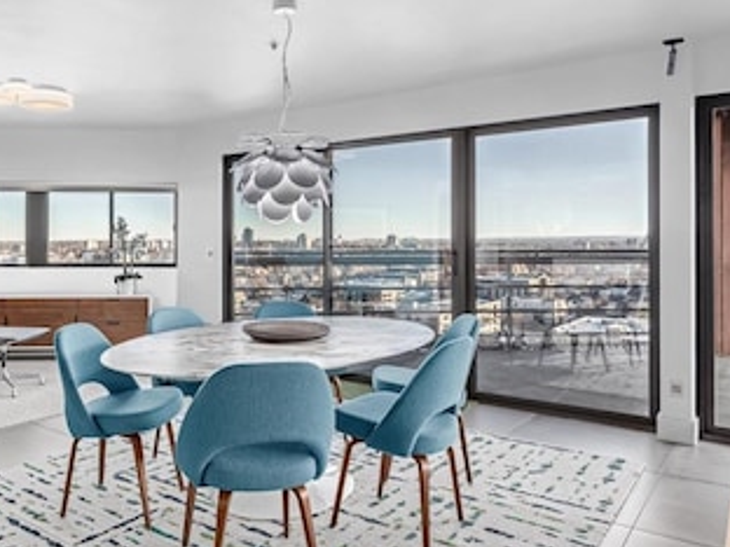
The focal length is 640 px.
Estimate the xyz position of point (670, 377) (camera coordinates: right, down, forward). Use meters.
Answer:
(1.90, 0.65, 4.73)

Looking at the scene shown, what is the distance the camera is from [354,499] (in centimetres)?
327

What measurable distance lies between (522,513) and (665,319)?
6.73 feet

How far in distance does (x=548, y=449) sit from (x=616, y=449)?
1.41ft

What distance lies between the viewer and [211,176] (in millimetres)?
6547

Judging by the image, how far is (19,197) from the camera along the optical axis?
668 centimetres

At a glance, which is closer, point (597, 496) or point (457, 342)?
point (457, 342)

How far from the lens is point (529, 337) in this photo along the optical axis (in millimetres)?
5485

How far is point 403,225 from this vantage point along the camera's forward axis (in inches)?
227

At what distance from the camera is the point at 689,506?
3561 mm

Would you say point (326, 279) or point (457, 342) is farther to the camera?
point (326, 279)

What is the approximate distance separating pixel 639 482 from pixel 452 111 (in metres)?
2.94

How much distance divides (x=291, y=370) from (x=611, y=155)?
361 cm

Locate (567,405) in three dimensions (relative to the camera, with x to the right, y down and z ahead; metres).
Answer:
(1.40, 0.95, 5.20)

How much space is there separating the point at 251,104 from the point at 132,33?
220cm

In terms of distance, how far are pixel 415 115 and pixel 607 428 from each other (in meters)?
2.75

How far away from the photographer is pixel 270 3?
322cm

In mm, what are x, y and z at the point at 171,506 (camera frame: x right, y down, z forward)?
(-946, 1116, 3013)

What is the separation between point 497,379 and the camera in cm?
551

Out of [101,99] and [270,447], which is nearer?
[270,447]

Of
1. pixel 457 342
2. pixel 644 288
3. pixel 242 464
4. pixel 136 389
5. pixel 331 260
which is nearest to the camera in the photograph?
pixel 242 464

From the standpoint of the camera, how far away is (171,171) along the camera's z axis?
6.78 meters

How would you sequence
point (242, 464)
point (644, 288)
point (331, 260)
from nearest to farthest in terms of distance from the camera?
1. point (242, 464)
2. point (644, 288)
3. point (331, 260)
